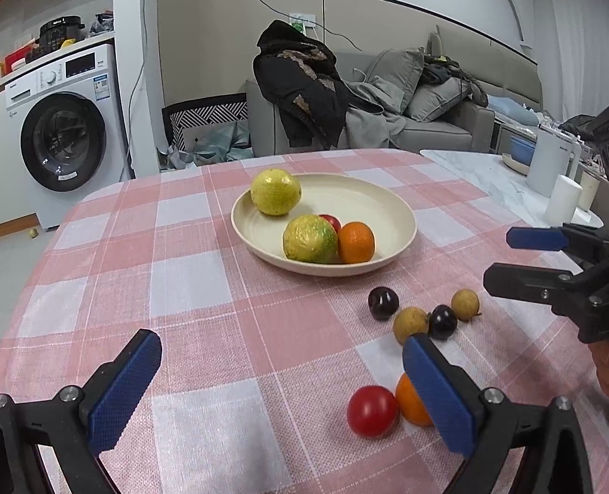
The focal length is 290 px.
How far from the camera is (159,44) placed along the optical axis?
130.1cm

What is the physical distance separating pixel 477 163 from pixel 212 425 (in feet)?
3.654

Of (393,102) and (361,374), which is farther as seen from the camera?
(393,102)

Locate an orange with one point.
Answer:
[355,242]

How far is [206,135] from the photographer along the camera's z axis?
1.687 meters

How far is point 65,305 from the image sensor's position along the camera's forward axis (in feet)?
0.662

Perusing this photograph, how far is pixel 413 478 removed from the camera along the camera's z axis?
0.116 metres

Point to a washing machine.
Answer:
(68, 137)

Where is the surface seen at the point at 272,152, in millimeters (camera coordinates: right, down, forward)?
(-137, -411, 1204)

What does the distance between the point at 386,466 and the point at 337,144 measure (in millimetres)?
1166

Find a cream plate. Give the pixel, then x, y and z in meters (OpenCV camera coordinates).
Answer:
(388, 203), at (0.103, -0.053, 0.342)

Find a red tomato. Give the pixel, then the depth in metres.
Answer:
[372, 411], 0.133 metres

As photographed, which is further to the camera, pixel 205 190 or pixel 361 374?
pixel 205 190

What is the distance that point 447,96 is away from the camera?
1.422 m

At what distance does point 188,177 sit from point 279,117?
2.395 ft

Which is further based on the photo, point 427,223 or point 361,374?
point 427,223

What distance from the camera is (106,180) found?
1098mm

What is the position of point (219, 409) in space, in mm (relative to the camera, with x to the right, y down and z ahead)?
(-51, 100, 152)

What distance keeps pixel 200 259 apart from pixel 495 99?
2.380m

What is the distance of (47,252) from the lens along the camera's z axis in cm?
26.2

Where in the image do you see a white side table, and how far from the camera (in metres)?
[501,175], 0.821 metres

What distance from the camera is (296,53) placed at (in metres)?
1.035
